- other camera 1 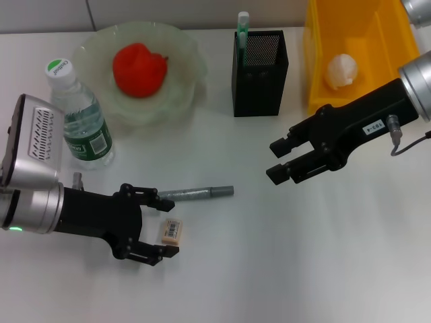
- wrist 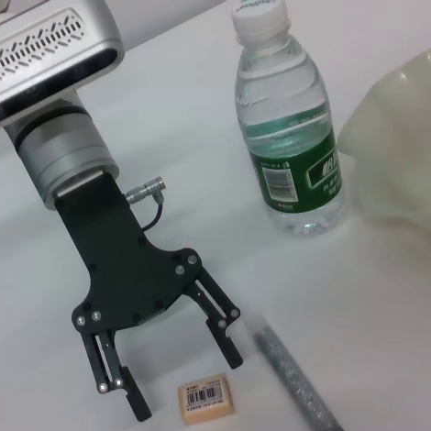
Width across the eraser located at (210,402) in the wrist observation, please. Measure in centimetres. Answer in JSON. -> {"value_cm": 3.3}
